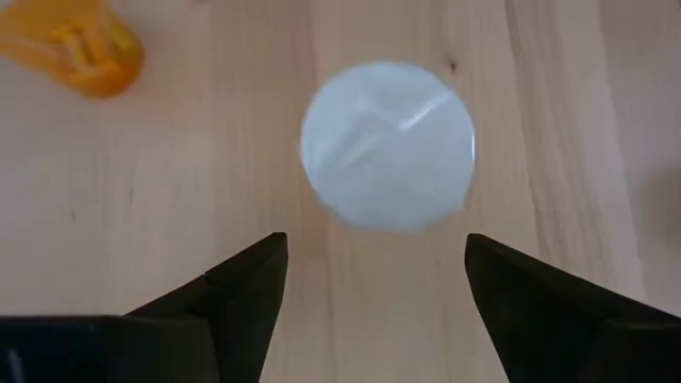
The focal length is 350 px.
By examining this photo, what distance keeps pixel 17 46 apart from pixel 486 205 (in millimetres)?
193

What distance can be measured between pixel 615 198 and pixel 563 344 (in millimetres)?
130

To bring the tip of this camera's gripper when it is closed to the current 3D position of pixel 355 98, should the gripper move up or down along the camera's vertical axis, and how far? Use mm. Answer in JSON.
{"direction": "up", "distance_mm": 43}

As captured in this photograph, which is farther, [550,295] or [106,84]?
[106,84]

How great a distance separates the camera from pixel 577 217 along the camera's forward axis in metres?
0.156

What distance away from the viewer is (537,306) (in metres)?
0.071

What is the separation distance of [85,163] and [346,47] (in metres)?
0.126

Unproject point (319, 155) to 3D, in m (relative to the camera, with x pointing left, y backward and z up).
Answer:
(0.006, -0.084, 0.009)

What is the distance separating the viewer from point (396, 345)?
14.4 centimetres

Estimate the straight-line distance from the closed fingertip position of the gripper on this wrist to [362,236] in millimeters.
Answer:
40

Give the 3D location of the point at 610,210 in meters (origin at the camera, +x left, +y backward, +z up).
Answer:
(-0.123, -0.157, -0.007)

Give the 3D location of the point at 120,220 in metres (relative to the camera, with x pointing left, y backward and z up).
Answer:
(0.094, -0.144, -0.011)

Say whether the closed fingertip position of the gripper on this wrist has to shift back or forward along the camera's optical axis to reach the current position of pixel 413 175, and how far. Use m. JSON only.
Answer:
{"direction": "back", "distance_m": 0.024}

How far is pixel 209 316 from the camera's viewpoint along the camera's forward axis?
6.0 centimetres

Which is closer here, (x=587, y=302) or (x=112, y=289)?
(x=587, y=302)

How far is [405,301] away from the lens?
5.76 inches

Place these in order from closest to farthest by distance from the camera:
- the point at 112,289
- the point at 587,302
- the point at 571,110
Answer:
1. the point at 587,302
2. the point at 112,289
3. the point at 571,110

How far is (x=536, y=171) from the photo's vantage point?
15.7 cm

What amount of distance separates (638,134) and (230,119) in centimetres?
19.2

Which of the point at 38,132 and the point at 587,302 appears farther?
the point at 38,132

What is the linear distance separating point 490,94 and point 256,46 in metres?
0.111

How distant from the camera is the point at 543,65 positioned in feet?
0.539

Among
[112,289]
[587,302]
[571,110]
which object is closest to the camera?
[587,302]

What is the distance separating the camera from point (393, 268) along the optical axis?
0.148m

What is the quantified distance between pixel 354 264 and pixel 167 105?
0.355 feet

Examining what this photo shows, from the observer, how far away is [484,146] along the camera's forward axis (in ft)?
0.517

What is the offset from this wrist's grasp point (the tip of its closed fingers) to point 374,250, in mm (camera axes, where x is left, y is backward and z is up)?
(-3, -39, -5)
